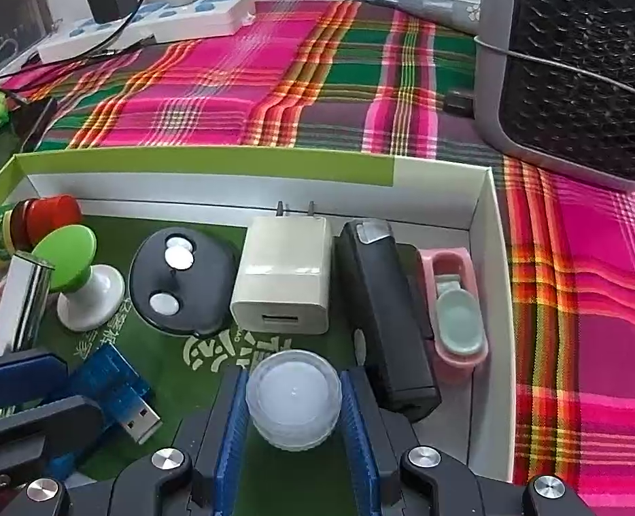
How far away from the viewer does the spot at pixel [149, 385] sit (centimetres)?
=> It's about 13.4 cm away.
How far away from the viewer does the spot at pixel [56, 94] sit (centimetres)?
=> It's about 30.4 cm away.
How far away from the viewer does the spot at pixel [396, 277] sit (centimetres)?
=> It's about 12.7 cm away.
How far away from the viewer does the spot at pixel [183, 185] sit (centimetres)?
=> It's about 18.0 cm away.
How far away from the viewer does the spot at pixel [371, 463] sit (centimetres)?
=> It's about 7.7 cm away.
How far away from the viewer does the spot at pixel [174, 130] sit (centimetres)?
=> It's about 23.5 cm away.
